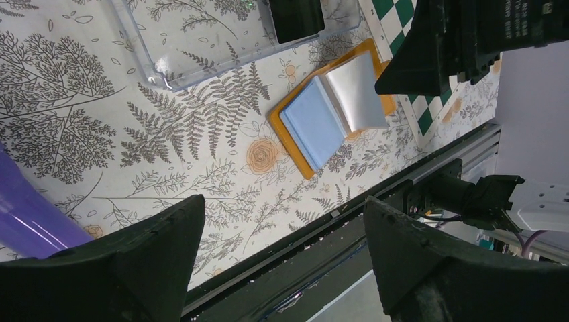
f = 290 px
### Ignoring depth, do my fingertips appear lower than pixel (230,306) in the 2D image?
no

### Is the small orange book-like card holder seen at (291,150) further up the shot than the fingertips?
yes

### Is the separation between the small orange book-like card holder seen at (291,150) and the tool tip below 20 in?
yes

